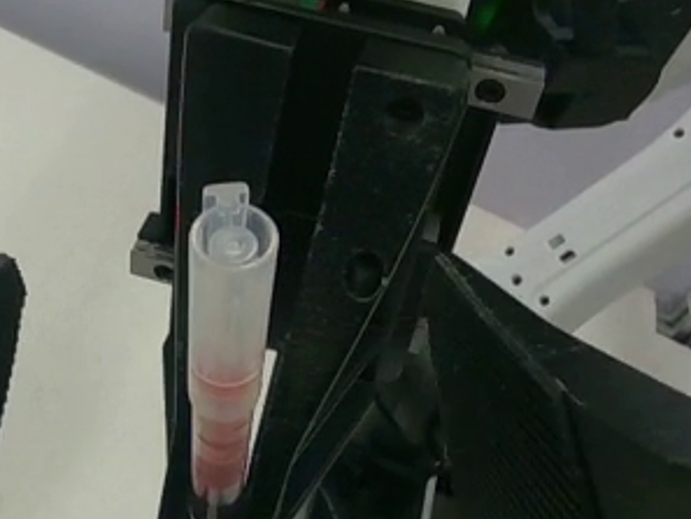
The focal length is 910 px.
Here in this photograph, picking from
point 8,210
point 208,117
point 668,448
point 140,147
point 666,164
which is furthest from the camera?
point 140,147

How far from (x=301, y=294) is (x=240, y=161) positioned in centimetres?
2.9

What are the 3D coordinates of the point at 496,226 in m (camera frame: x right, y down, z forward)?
(0.135, -0.031, 0.836)

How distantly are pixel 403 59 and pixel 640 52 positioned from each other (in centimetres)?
15.2

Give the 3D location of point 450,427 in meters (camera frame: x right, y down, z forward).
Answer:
(0.015, 0.025, 0.140)

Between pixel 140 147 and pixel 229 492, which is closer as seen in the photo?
pixel 229 492

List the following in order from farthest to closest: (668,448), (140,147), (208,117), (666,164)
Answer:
(140,147) → (666,164) → (208,117) → (668,448)

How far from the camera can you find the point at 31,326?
1.922 feet

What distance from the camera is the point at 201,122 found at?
174mm

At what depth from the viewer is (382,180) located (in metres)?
0.173

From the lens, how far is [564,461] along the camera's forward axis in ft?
0.296

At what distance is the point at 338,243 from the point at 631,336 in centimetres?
68.5

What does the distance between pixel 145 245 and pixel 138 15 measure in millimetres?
594

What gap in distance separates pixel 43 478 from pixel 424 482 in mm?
237

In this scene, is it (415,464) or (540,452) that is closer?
(540,452)

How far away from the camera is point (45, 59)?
0.759 meters

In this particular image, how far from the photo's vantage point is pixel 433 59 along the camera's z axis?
170 mm

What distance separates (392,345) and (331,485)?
0.406 meters

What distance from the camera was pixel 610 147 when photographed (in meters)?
0.780

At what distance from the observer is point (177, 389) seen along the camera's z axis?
0.597ft

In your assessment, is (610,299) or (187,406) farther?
(610,299)

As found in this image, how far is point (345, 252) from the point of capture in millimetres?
178

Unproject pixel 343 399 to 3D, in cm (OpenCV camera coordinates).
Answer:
(-0.1, 2.9, 19.3)
